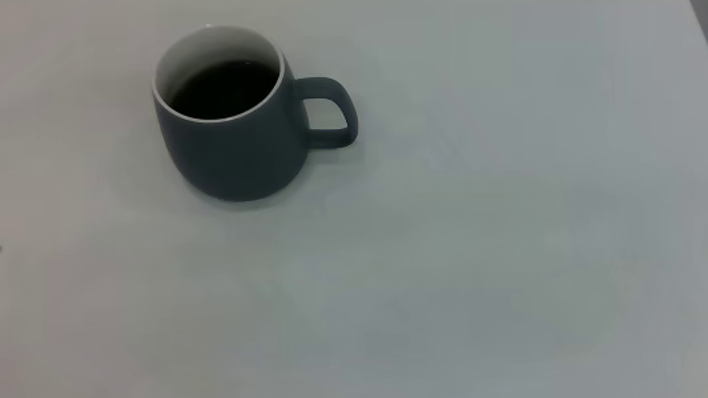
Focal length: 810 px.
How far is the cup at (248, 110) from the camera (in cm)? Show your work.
True size ≈ 11.7 cm
Edge pixels: (197, 31), (293, 178)
Apparent size = √((293 − 197)² + (178 − 31)²) = 176 px
Distance from the camera = focal length × true size ÷ apparent size = 810 × 11.7 ÷ 176 = 53.8 cm
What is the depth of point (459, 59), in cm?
62.8
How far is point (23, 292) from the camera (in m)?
0.515
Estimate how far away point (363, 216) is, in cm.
55.3
